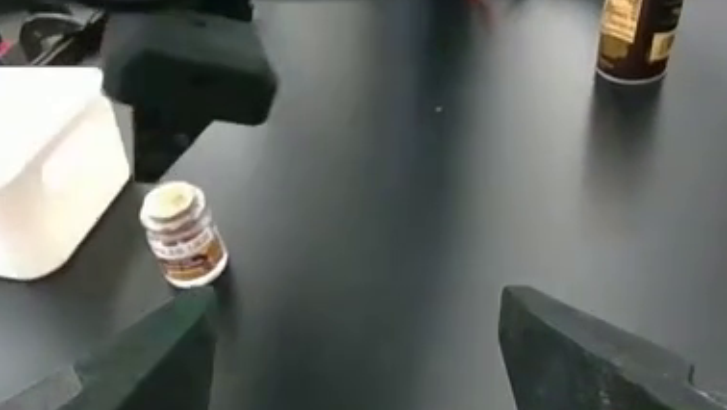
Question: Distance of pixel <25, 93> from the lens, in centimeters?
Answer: Its depth is about 43.5cm.

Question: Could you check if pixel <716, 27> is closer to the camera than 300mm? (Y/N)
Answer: N

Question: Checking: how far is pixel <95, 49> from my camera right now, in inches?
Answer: That's 25.7in.

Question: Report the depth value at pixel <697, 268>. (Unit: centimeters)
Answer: 34.1cm, roughly.

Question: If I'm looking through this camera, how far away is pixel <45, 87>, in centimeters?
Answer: Roughly 42.9cm.

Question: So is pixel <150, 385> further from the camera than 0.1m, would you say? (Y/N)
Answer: N

